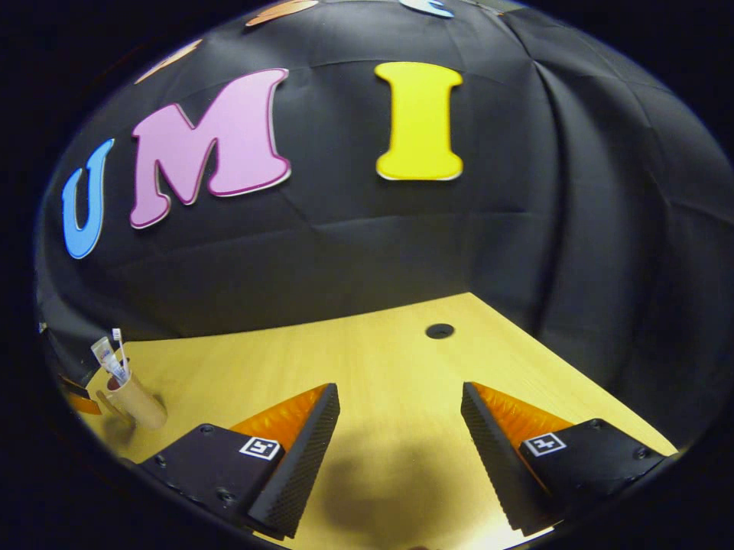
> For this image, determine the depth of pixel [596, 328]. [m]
0.346
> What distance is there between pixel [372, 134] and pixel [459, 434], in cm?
50.2
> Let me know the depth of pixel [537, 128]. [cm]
36.3
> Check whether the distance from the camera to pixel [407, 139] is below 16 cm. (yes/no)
No.
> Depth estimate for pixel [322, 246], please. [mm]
436
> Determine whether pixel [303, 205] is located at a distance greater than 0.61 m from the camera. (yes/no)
No.
